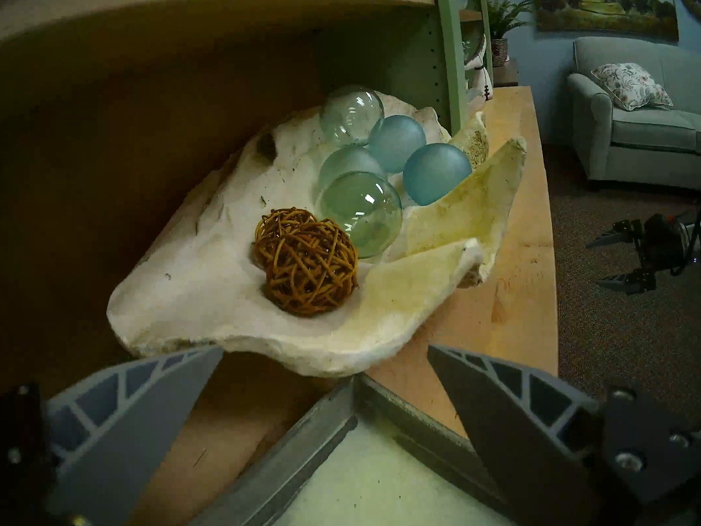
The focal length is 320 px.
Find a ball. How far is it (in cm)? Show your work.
Pixel: (438, 166)
Opposite edges: (406, 191), (460, 151)
Apparent size = sqrt((460 - 406)^2 + (191 - 151)^2) = 67 px
Real size: about 8.4 cm
Depth = focal length * real size / apparent size = 320 * 8.4 / 67 = 40.1 cm
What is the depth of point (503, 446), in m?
0.070
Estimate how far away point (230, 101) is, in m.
0.484
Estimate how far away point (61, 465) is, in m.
0.049
